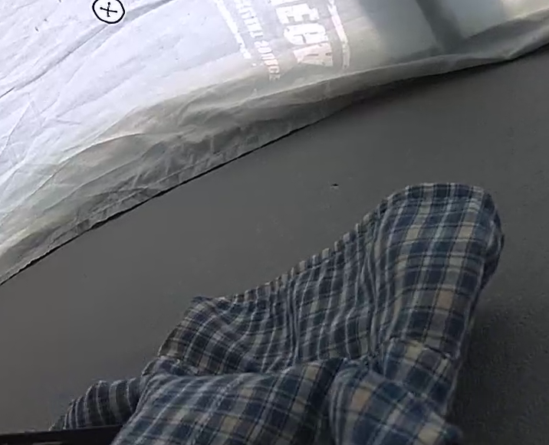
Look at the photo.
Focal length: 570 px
Looking through the camera, the spot at (514, 83) is about 0.288 m away.
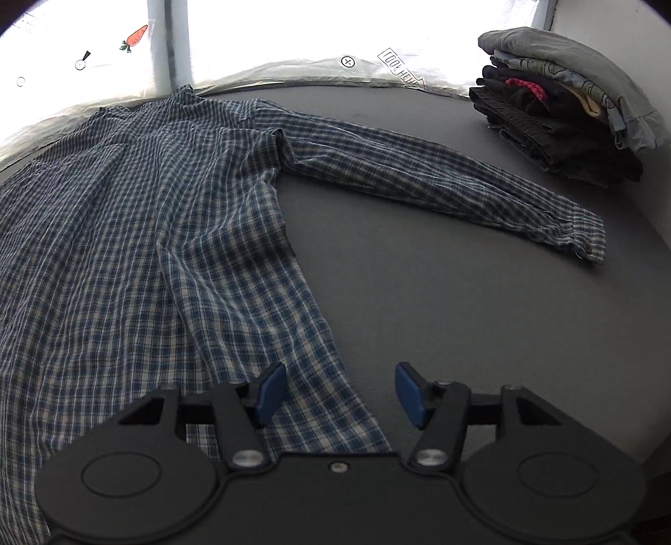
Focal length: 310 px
Looking through the camera, the spot at (146, 76) is about 0.420 m away.
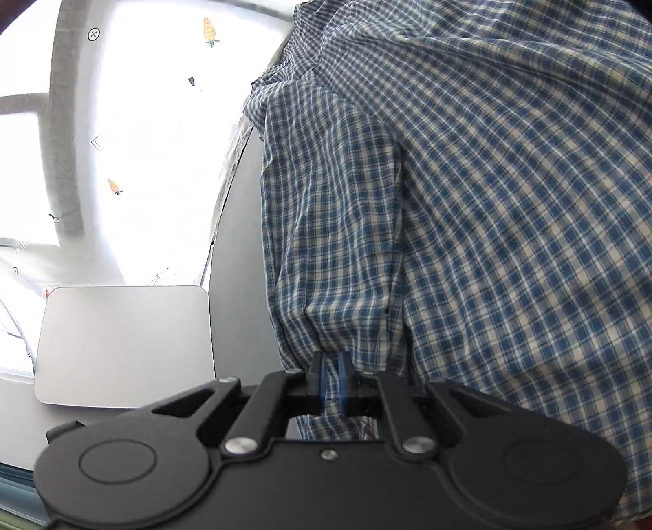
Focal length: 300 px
Looking through the camera, the spot at (226, 139) is about 0.640 m away.
